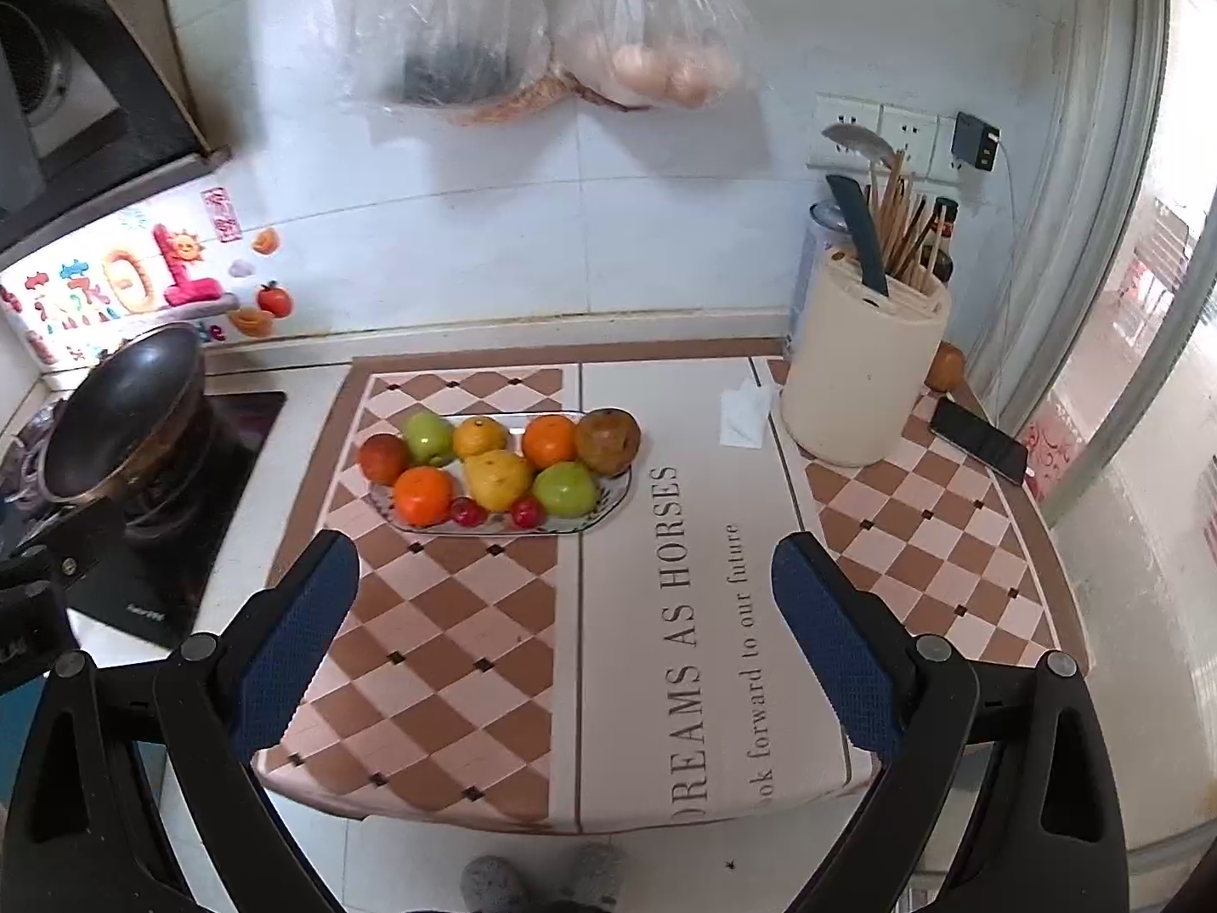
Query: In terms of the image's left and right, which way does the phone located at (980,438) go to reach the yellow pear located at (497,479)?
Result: Left
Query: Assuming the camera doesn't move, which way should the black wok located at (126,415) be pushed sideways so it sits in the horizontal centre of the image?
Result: Right
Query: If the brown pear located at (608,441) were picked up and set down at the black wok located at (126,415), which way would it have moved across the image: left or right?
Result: Left
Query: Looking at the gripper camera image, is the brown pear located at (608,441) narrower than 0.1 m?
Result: Yes
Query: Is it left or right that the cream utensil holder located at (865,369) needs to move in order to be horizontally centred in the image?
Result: Left
